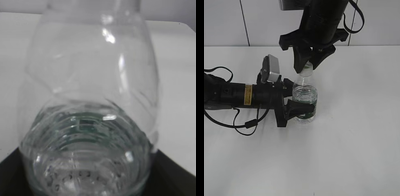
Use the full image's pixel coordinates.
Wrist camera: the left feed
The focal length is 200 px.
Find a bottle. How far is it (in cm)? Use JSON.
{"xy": [89, 102], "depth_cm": 27.9}
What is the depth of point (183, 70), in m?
0.363
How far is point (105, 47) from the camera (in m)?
0.428
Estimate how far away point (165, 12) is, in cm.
63.4
